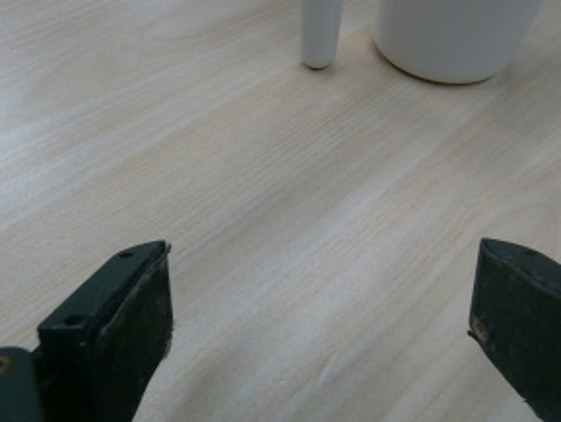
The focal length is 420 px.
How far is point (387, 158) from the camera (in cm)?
17.4
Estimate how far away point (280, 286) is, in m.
0.139
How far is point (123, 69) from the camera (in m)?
0.202
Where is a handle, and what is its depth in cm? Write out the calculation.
Location: (319, 20)
Edge pixels: (301, 33), (336, 35)
Size in pixels = √((336 − 301)² + (35 − 33)²) = 35 px
Actual size ≈ 1.6 cm
Depth = focal length × actual size / size in pixels = 420 × 1.6 / 35 = 19.2 cm
